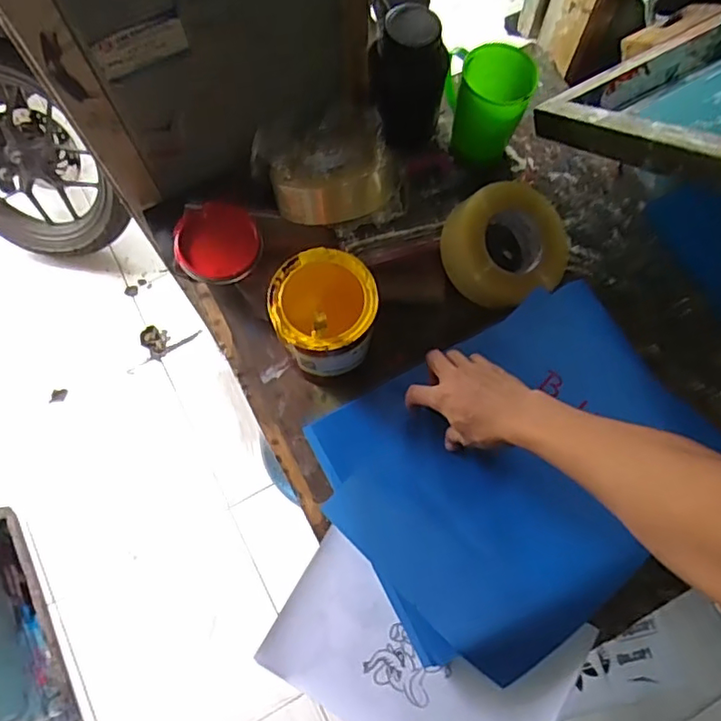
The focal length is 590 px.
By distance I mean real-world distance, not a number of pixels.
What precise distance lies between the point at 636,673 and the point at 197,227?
3.888ft

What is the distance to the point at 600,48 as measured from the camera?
96.2 cm

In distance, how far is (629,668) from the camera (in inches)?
46.38

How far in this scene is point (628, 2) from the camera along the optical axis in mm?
887

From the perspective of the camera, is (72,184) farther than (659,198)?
Yes

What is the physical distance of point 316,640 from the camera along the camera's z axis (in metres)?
0.62

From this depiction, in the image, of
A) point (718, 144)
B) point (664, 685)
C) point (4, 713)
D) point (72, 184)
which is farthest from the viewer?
point (72, 184)

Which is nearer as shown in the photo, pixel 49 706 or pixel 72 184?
pixel 49 706

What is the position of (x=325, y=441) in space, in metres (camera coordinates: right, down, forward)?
(-0.038, 0.089, 0.649)

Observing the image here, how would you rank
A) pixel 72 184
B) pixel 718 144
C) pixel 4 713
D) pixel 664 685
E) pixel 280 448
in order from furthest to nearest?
pixel 72 184
pixel 664 685
pixel 4 713
pixel 280 448
pixel 718 144

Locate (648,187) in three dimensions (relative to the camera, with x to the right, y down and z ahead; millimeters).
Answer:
(380, -227, 777)

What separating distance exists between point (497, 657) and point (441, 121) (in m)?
0.67

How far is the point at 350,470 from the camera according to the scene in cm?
64.3

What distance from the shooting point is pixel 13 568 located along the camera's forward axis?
1.21 meters

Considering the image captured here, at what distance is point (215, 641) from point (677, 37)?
51.40 inches

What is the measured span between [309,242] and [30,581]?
999 mm

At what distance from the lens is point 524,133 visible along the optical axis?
2.668 ft

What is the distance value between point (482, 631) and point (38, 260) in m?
1.43

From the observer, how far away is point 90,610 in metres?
1.22

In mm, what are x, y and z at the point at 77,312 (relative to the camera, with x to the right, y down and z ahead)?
(-700, -118, 1460)

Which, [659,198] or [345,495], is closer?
[345,495]

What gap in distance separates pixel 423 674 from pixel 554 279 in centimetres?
46.6

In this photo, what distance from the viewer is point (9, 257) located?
1564 mm
